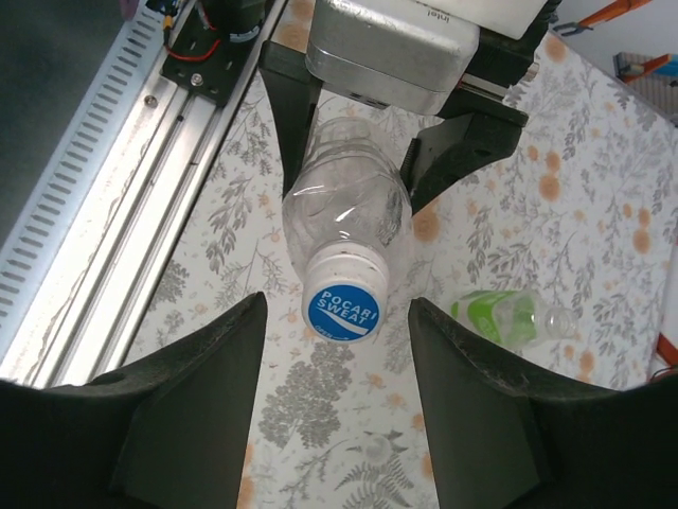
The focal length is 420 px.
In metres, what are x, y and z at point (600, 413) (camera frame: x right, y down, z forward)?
(0.027, 0.017, 0.044)

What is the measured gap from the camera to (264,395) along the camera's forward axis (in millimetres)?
437

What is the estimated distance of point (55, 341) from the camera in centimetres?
37.7

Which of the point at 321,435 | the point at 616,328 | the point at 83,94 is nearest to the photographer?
the point at 83,94

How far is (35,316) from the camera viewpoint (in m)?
0.373

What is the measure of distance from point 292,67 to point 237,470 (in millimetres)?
147

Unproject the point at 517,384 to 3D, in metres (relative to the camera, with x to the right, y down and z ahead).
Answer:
(0.031, 0.023, 0.073)

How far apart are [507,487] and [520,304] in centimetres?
38.6

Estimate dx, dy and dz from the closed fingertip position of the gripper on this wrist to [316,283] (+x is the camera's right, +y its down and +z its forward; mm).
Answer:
(-7, -8, 4)

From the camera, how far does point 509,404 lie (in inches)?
2.47

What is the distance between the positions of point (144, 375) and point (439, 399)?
0.070 m

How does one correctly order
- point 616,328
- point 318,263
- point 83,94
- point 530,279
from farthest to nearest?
point 616,328
point 530,279
point 83,94
point 318,263

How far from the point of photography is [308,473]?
0.447 m

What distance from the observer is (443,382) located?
10.2 centimetres

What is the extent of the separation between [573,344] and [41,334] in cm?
64.6

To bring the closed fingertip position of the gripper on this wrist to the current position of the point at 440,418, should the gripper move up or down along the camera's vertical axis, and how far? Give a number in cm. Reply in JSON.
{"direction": "down", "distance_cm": 2.3}

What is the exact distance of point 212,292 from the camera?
42.8 cm

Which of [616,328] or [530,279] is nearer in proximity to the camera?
[530,279]

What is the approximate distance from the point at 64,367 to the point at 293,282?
22.9 cm

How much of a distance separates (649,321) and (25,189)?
843 mm

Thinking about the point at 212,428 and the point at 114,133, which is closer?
the point at 212,428

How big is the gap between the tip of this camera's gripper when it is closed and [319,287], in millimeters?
9

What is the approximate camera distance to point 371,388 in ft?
1.574

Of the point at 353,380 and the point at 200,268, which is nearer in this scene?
the point at 200,268

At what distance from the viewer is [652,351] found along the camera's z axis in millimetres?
654

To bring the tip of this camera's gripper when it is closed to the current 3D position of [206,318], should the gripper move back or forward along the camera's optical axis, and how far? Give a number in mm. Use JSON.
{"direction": "forward", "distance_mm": 274}

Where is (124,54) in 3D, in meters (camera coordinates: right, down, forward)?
(-0.218, -0.200, 0.416)
